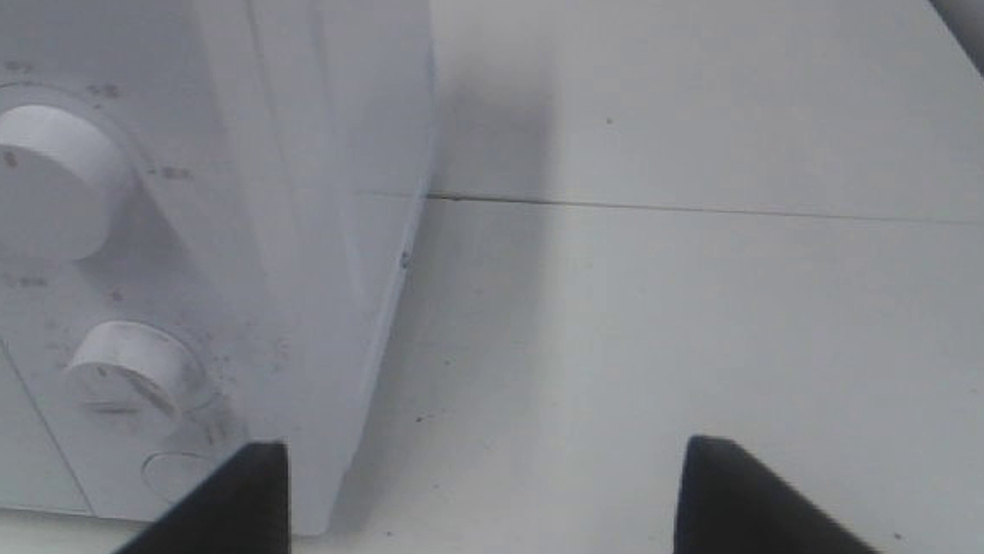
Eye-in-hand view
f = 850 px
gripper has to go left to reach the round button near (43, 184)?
yes
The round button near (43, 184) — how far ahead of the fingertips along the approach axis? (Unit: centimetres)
about 10 cm
